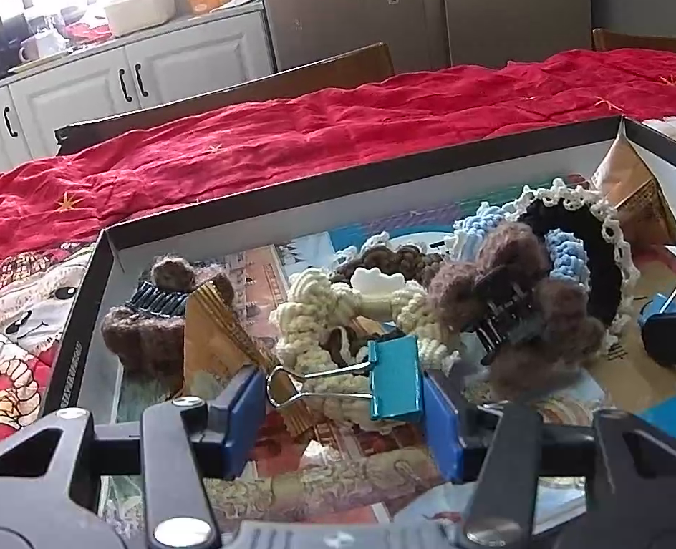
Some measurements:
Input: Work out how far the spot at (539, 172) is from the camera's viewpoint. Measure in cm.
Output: 29.5
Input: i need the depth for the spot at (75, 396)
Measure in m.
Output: 0.182
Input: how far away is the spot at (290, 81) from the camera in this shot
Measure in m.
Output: 0.671
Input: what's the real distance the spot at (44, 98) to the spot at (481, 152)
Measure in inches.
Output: 67.1
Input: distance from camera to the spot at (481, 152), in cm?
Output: 28.7
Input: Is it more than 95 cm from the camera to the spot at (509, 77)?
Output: No.
